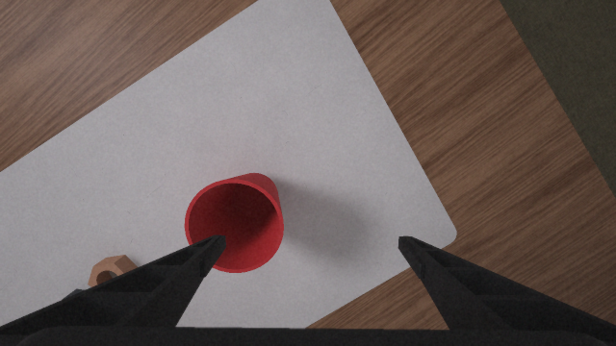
Could you estimate how far the nut located at (110, 264) is from the camera (meters)?
0.297

Could you estimate how far the cup located at (238, 220) is from the camera (meters)?
0.293

Could you estimate how far the spot at pixel (346, 1) is from the camera (meters)?
0.284

